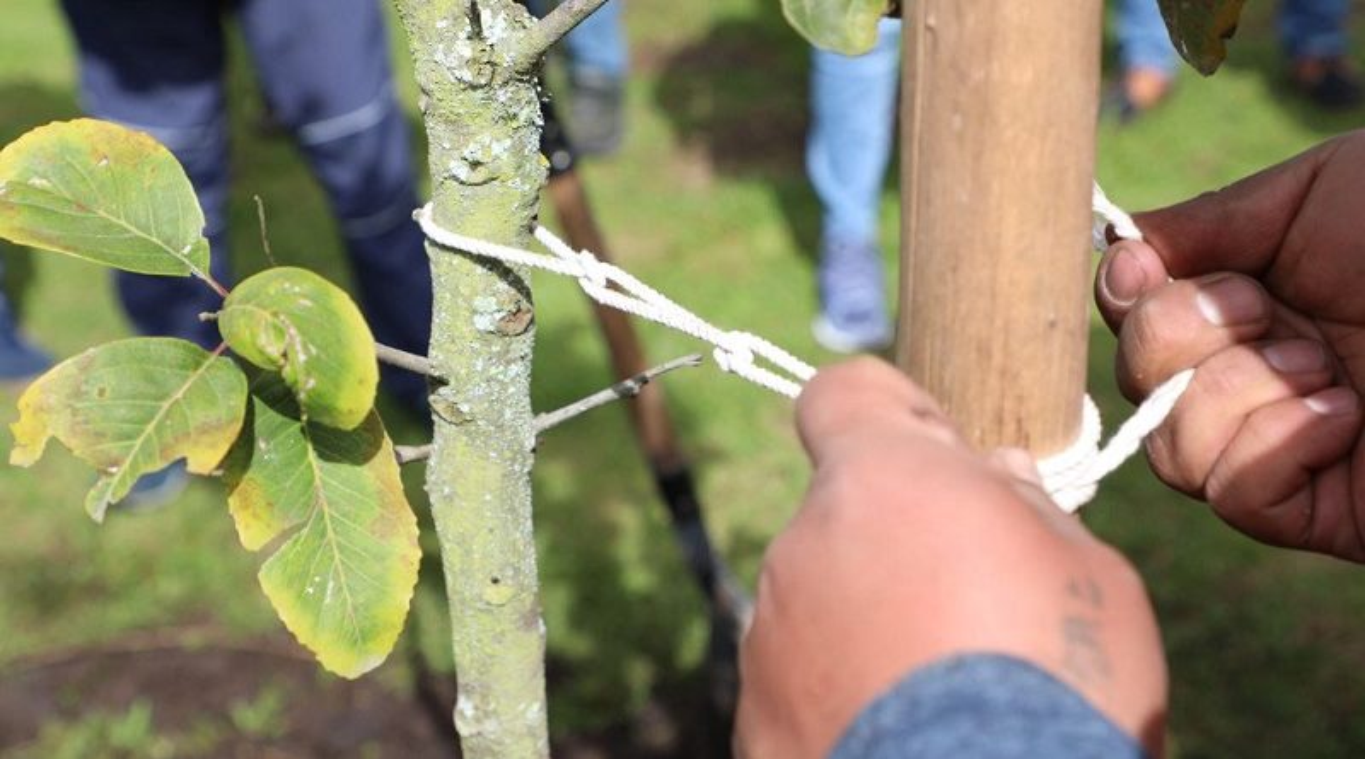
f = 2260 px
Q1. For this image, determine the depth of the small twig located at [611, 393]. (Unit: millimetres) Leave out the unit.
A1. 1164

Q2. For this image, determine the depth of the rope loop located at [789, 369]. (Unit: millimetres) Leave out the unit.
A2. 1056

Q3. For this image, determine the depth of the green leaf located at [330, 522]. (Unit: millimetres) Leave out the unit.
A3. 1048

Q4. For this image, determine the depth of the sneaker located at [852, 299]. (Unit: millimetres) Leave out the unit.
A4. 2601

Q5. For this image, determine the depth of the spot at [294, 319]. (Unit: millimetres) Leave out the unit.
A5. 987

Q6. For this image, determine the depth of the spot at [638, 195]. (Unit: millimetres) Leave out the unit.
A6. 3104

